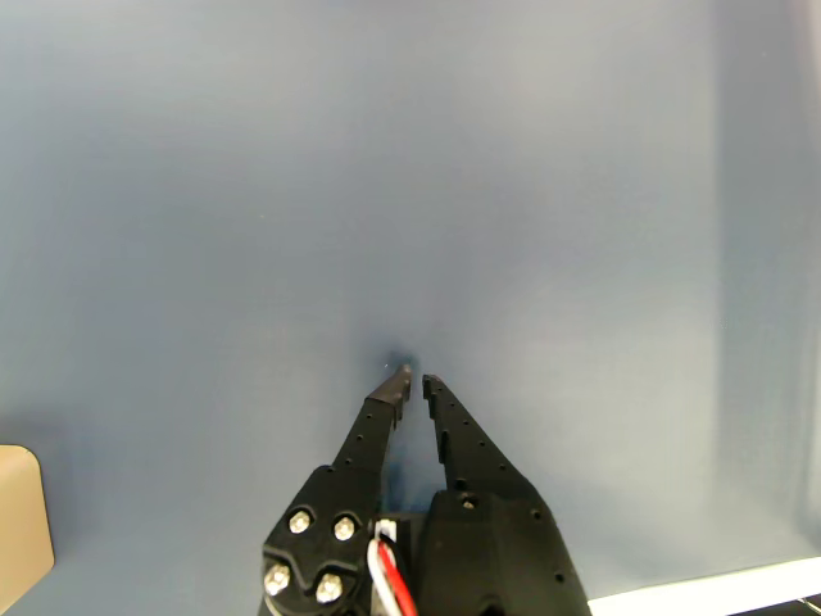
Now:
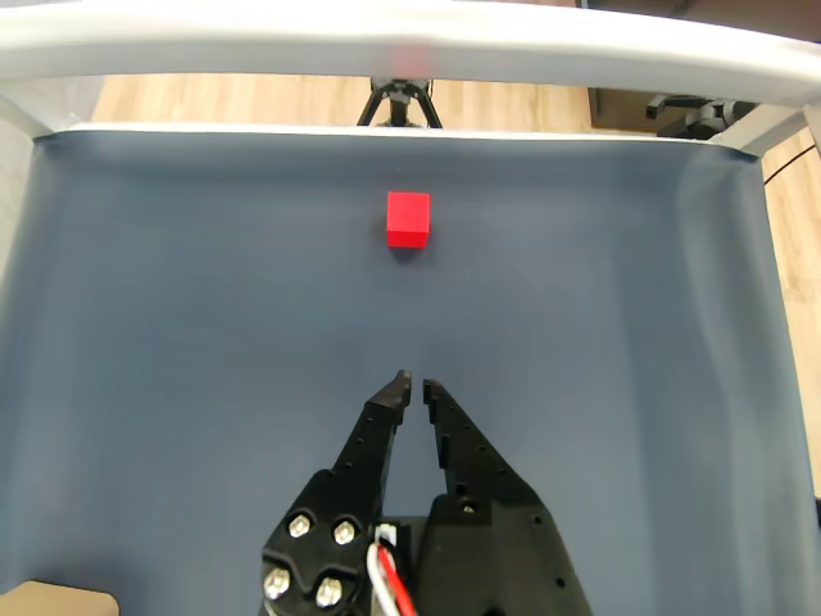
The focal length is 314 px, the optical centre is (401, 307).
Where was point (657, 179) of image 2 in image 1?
out of view
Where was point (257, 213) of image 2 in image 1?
out of view
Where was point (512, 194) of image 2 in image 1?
out of view
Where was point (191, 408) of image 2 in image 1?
[69, 207]
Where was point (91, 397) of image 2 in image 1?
out of view
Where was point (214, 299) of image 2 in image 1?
[75, 38]
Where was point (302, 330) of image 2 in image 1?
[216, 78]
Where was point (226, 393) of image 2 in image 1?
[115, 182]
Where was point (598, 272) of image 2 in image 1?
out of view
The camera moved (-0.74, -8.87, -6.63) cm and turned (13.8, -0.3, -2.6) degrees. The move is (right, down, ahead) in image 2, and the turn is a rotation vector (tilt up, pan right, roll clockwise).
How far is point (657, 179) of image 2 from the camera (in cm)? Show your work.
Match in image 1: out of view, so can't triangulate
Estimated depth ≈ 26.2 cm
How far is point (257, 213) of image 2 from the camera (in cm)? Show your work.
Match in image 1: out of view, so can't triangulate
Estimated depth ≈ 24.4 cm
